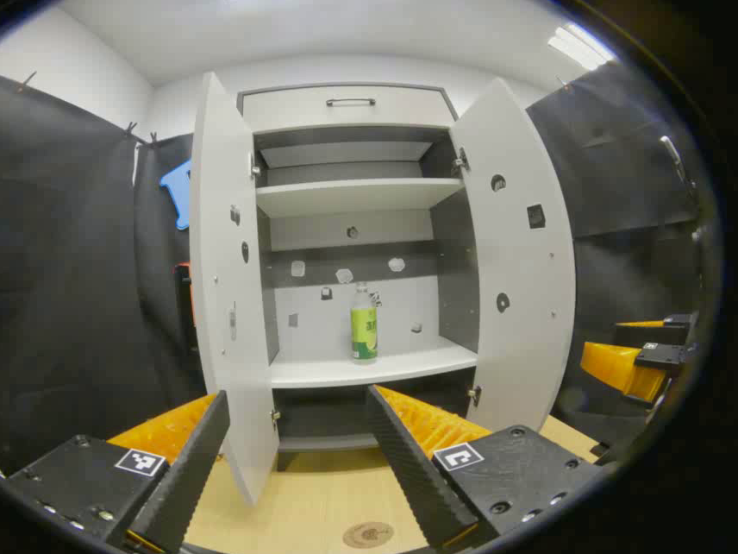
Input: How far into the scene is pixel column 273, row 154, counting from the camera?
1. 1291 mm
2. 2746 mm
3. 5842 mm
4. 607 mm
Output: 4.
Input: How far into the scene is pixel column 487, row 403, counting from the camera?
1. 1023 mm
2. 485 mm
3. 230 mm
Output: 2.
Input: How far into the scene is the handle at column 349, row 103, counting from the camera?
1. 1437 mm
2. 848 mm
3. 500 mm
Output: 3.
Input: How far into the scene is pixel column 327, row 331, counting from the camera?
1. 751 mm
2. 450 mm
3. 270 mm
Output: 1.
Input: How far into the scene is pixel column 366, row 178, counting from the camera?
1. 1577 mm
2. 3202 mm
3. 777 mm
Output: 3.
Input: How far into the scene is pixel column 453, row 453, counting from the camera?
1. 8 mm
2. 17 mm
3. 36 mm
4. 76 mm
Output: 4.
